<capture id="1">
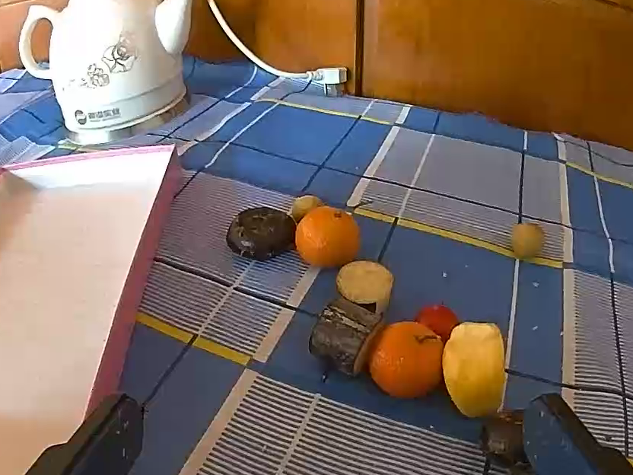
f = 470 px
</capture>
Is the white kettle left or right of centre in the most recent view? left
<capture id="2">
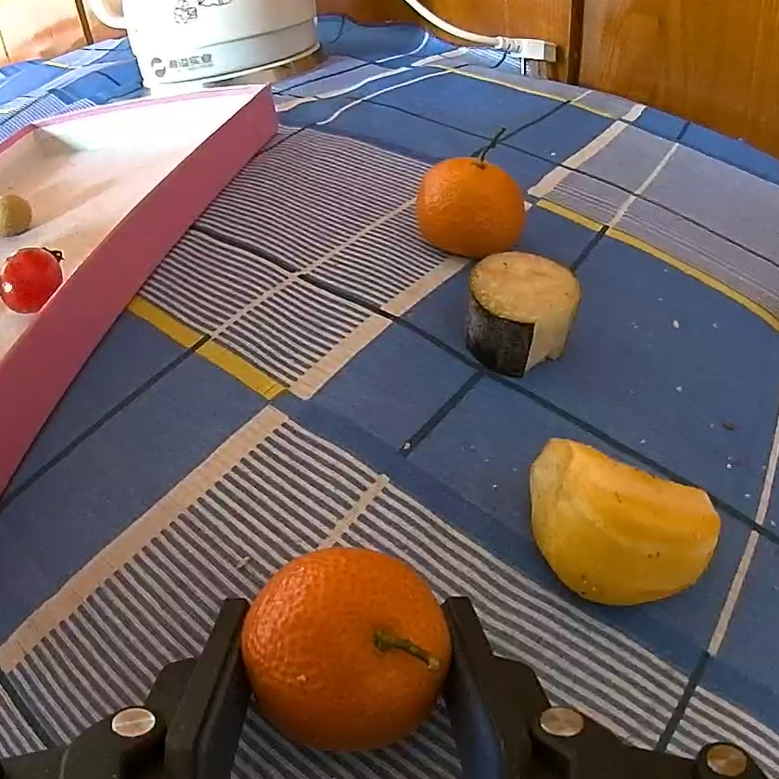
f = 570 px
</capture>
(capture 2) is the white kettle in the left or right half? left
